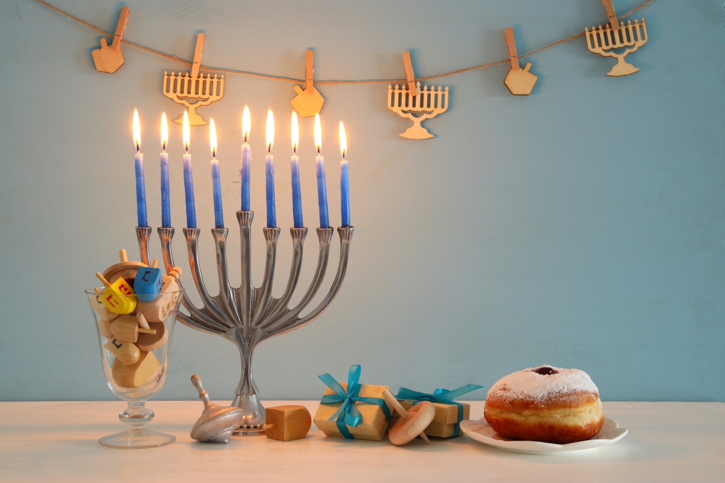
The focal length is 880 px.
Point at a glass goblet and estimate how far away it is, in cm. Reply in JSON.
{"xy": [135, 361], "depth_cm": 70.9}
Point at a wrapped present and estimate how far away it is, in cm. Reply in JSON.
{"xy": [441, 407], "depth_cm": 75.3}
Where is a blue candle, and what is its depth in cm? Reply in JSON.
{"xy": [295, 174], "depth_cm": 78.7}
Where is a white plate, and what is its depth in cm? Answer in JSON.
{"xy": [540, 447], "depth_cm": 69.7}
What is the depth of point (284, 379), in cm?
101.8
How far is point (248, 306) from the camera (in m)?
0.800
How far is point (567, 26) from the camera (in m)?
1.010
